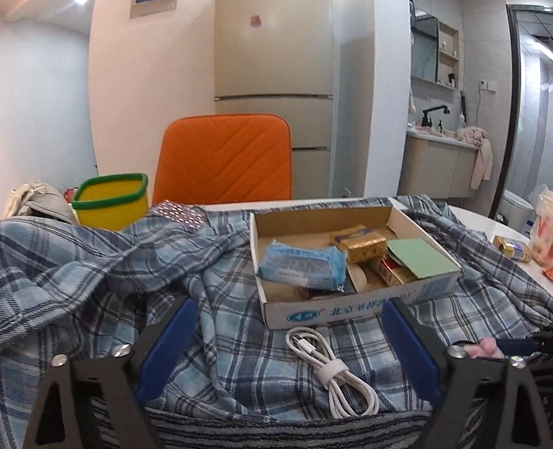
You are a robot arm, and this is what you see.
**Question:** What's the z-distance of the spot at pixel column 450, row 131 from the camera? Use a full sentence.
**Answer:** Along the camera's viewing axis, the spot at pixel column 450, row 131 is 5.2 feet out.

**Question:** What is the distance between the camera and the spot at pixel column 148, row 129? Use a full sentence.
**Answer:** Seen from the camera, the spot at pixel column 148, row 129 lies at a depth of 4.5 feet.

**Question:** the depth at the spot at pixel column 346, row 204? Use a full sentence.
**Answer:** The range from the camera to the spot at pixel column 346, row 204 is 1.7 feet.

